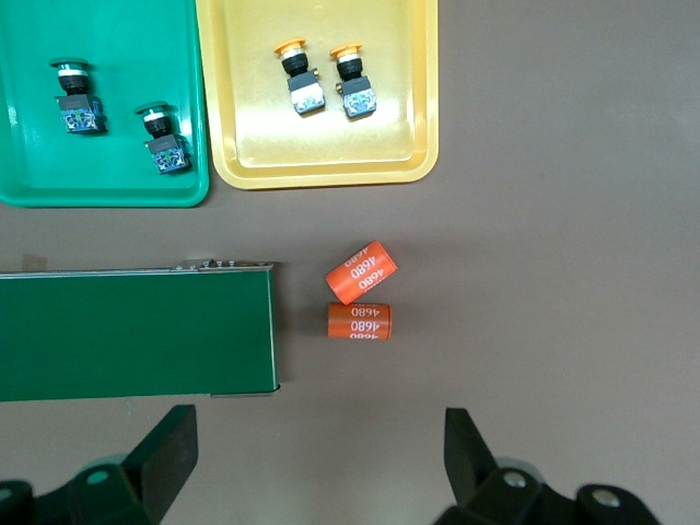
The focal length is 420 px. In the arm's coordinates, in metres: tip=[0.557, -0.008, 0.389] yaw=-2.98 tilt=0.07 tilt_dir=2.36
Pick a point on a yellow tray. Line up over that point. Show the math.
Yellow tray: at (266, 147)
Going straight down, the gripper lands at: (328, 258)
Offset right in the picture ≈ -0.074 m
Offset up in the picture ≈ 0.139 m
Picture right, in the arm's axes = (cos(yaw), sin(yaw)) = (cos(-2.98), sin(-2.98)) = (-0.987, -0.161)
Picture up, in the arm's axes = (-sin(yaw), cos(yaw)) = (0.161, -0.987)
Move = offset right * picture right + offset up * picture up = -0.074 * (-0.987, -0.161) + 0.139 * (0.161, -0.987) = (0.095, -0.125) m
New position = tip + move = (0.557, -0.008) + (0.095, -0.125) = (0.652, -0.133) m
Length of the move = sqrt(0.095^2 + (-0.125)^2) = 0.157 m
Lined up already (within 0.02 m)? 0.157 >= 0.02, so no
